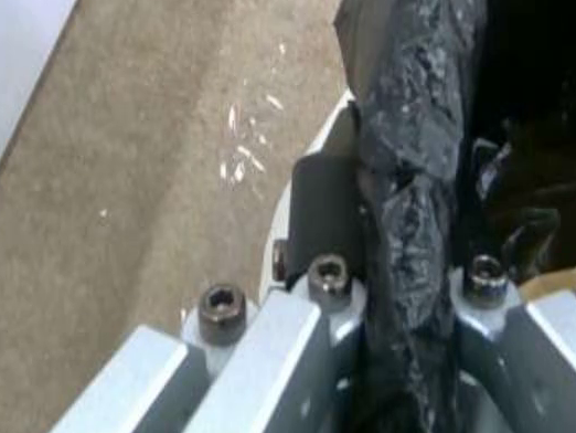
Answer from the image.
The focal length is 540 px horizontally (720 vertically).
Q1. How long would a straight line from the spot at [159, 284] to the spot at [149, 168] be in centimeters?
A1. approximately 8.3 centimeters

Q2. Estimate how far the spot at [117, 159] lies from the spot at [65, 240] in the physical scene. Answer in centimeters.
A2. approximately 6.8 centimeters

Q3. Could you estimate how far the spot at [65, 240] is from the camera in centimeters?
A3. approximately 47.8 centimeters

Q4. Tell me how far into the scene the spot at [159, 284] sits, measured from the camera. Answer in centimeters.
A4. approximately 47.1 centimeters

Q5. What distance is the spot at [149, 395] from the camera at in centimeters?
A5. approximately 8.1 centimeters

